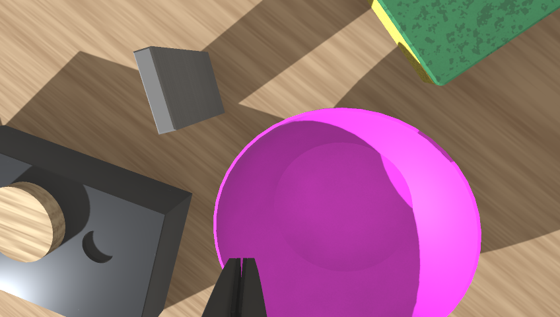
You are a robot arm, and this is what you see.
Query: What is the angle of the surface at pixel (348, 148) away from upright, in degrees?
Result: 90°
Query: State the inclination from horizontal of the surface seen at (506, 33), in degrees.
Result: 0°
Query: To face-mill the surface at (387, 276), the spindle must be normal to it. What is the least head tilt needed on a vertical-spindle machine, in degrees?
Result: 47°
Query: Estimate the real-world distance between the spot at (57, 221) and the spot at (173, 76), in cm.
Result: 12.1cm
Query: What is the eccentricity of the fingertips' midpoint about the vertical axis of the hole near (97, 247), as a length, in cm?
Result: 10.6cm
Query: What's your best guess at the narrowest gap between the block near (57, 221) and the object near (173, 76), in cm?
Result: 5.4cm
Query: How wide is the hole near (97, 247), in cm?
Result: 2.2cm
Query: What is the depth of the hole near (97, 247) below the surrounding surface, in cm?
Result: 0.3cm
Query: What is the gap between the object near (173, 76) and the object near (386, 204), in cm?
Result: 2.7cm
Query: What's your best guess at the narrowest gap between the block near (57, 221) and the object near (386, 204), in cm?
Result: 3.2cm
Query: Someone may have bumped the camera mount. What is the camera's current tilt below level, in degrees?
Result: 73°
